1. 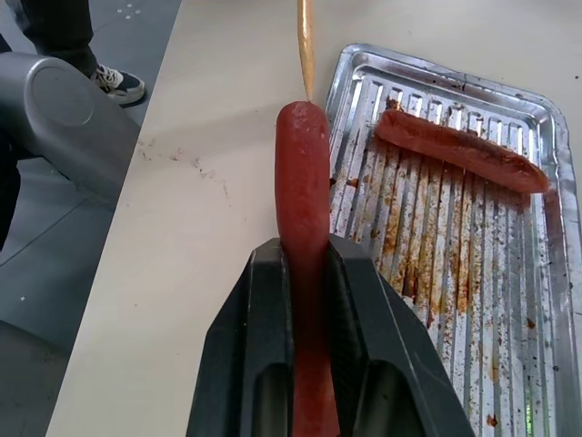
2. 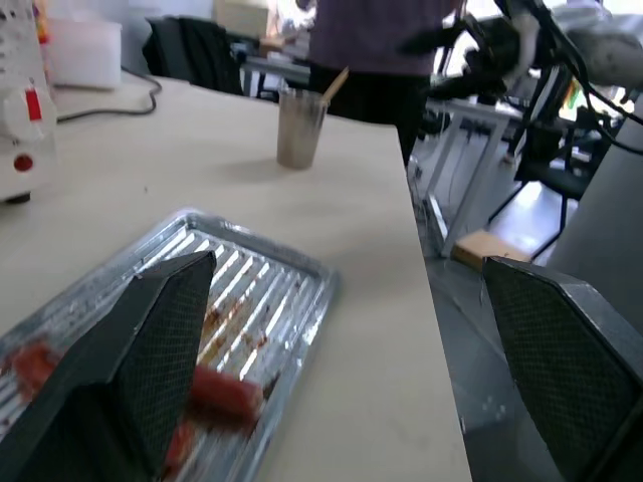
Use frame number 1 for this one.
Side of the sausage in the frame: right.
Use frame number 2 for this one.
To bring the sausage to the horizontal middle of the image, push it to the right.
